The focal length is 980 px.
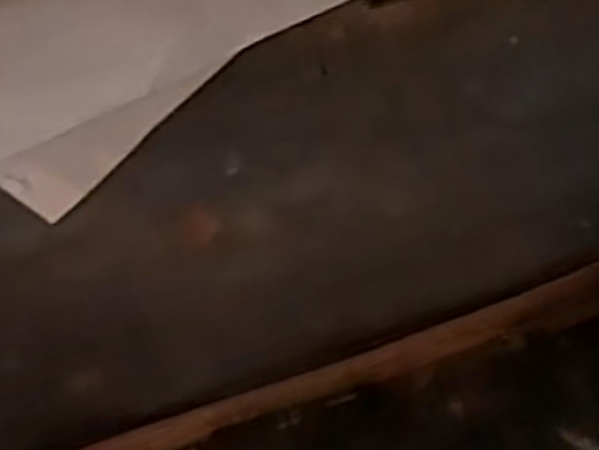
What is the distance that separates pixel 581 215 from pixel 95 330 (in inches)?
14.60

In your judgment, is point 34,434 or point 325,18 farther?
point 34,434

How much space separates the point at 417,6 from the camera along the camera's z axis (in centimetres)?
56.2

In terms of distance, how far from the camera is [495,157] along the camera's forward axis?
67.8 cm

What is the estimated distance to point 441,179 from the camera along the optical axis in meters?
0.684

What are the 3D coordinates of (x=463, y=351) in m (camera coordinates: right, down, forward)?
(0.136, 0.105, 0.805)

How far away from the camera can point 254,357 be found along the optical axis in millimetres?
804

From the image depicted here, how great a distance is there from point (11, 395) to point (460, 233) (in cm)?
34.0

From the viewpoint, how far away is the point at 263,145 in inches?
24.30

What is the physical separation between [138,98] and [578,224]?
372 mm

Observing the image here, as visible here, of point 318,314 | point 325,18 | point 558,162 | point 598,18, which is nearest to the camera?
point 325,18

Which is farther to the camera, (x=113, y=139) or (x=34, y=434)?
(x=34, y=434)

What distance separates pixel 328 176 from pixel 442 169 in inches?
3.28

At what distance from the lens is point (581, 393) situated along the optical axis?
0.756m

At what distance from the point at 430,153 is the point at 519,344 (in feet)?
0.730

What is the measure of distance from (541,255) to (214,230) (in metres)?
0.269

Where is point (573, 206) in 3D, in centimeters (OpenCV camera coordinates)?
(21.2, -1.4, 73.9)

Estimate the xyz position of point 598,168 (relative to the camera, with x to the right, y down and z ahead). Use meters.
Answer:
(0.224, -0.042, 0.712)

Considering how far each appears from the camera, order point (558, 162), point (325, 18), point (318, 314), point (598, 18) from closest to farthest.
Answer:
point (325, 18), point (598, 18), point (558, 162), point (318, 314)

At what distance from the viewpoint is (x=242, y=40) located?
1.786 ft

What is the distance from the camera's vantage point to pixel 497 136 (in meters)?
0.661

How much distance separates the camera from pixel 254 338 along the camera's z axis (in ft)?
2.588

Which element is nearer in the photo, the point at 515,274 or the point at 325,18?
the point at 325,18
